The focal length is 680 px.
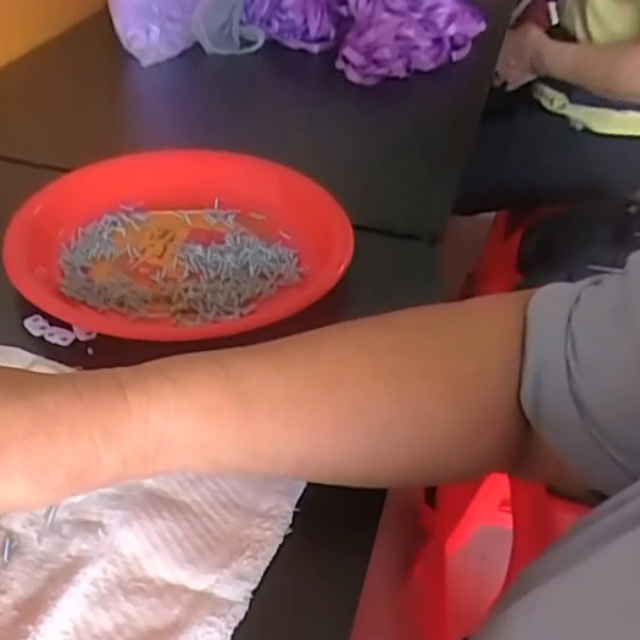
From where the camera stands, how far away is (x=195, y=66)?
32.30 inches

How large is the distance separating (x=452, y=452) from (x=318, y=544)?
7.6 centimetres

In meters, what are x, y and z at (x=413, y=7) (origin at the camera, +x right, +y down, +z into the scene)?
(0.103, -0.356, 0.872)

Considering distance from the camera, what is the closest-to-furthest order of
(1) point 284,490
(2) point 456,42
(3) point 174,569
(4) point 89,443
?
(4) point 89,443 < (3) point 174,569 < (1) point 284,490 < (2) point 456,42

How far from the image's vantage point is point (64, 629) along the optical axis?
0.256 metres

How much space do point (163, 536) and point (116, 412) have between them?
0.079 metres

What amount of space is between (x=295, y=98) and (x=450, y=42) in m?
0.190

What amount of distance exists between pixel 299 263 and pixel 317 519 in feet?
0.701

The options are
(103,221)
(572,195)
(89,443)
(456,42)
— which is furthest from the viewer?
(572,195)

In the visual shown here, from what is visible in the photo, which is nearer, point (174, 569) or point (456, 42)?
point (174, 569)

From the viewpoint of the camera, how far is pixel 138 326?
1.354 feet

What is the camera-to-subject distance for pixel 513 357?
332mm

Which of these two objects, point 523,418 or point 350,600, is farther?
point 523,418

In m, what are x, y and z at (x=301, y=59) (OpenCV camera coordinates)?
(-0.027, -0.301, 0.858)

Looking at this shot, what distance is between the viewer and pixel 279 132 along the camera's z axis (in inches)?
38.05

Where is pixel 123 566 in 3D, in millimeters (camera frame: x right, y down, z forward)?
(-87, 109, 284)

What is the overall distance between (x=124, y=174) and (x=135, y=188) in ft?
0.043

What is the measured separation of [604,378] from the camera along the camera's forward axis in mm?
304

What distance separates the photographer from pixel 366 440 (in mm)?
303

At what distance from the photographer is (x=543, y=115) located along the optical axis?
4.091 feet

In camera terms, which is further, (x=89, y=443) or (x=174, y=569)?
(x=174, y=569)

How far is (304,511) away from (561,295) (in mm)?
161

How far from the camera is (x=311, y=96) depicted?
0.906m
